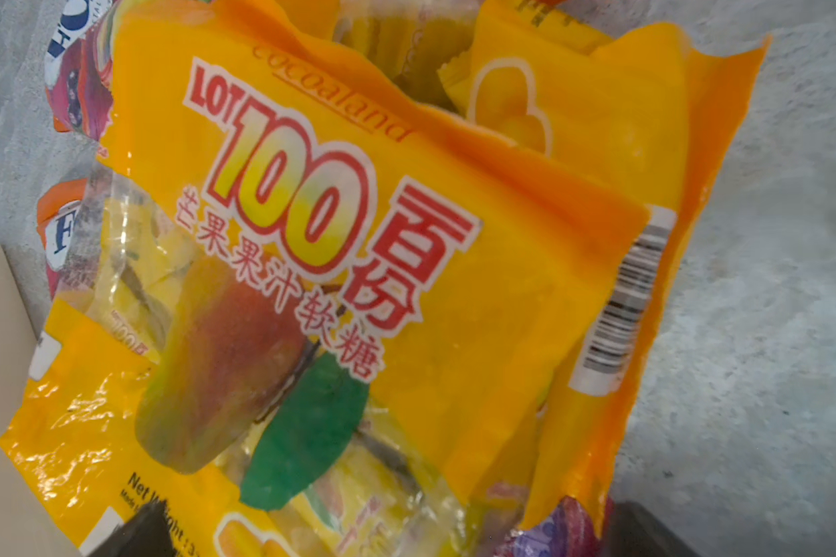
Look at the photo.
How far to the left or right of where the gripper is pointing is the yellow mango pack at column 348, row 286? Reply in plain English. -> The side offset from the fingertips to the yellow mango pack at column 348, row 286 works out to 6 millimeters to the left.
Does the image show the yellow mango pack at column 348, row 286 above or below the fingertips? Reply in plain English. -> In the image, the yellow mango pack at column 348, row 286 is above the fingertips.
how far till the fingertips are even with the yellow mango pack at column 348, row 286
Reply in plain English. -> The gripper's remaining advance to be level with the yellow mango pack at column 348, row 286 is 20 millimeters.
